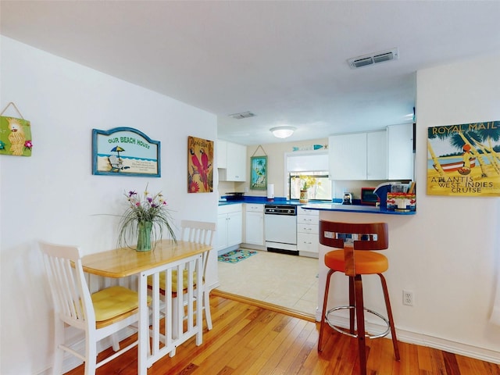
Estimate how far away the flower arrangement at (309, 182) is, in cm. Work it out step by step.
Edge pixels: (301, 182), (316, 182)
Real size ≈ 29.6 cm
Apparent size = 316 - 301 = 15 px
Focal length ≈ 270 px
Distance = focal length * real size / apparent size = 270 * 29.6 / 15 = 532.8 cm
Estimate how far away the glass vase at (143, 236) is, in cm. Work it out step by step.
Edge pixels: (145, 221), (143, 251)
Real size ≈ 24.4 cm
Apparent size = sqrt((145 - 143)^2 + (251 - 221)^2) = 30 px
Distance = focal length * real size / apparent size = 270 * 24.4 / 30 = 219.6 cm
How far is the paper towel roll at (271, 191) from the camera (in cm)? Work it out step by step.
Edge pixels: (270, 183), (270, 199)
Real size ≈ 32.0 cm
Apparent size = 199 - 183 = 16 px
Distance = focal length * real size / apparent size = 270 * 32.0 / 16 = 540.0 cm
